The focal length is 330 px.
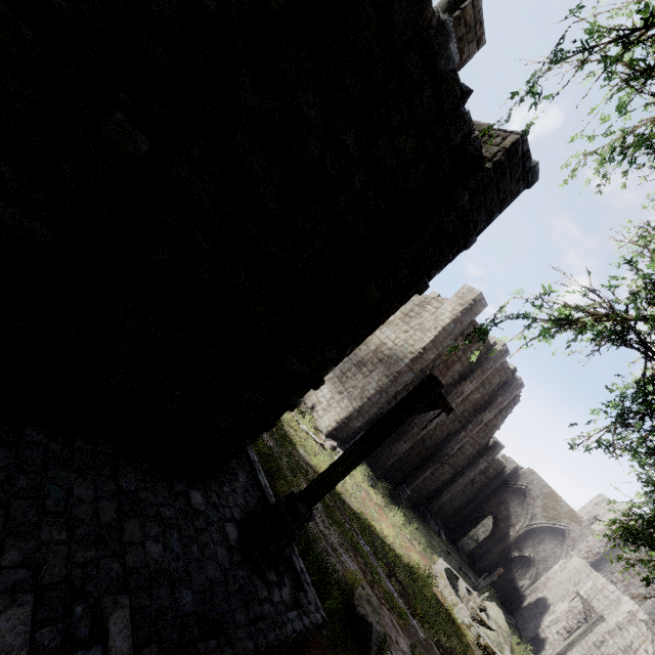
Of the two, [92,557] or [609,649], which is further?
[609,649]

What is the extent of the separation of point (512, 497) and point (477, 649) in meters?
20.1

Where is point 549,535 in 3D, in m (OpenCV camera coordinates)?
(19.18, 18.02, 28.34)

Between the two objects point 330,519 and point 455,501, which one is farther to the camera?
point 455,501

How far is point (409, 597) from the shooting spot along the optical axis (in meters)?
11.8

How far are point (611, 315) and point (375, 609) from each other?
376 inches

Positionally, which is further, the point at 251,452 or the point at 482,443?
the point at 482,443

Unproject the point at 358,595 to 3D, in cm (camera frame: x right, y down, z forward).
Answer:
(85, 728, 891)

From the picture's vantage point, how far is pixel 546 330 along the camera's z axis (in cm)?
362

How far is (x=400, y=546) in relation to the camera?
48.9ft

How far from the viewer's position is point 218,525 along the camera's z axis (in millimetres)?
6043

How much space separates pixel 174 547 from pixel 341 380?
17002 mm

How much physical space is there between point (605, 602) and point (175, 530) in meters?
29.4

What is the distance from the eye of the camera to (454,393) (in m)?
21.8

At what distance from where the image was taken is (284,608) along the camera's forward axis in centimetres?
581

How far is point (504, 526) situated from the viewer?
29.3 meters

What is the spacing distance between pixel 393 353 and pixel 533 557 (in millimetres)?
24043

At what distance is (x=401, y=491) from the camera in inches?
833

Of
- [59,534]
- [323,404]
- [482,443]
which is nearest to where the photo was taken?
[59,534]

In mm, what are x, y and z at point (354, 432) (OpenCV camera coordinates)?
(1690, 6536, 20406)

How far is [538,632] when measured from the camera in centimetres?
2281

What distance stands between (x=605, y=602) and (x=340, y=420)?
21.0m

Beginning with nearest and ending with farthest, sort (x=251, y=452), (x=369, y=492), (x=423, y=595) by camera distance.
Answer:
(x=251, y=452) < (x=423, y=595) < (x=369, y=492)
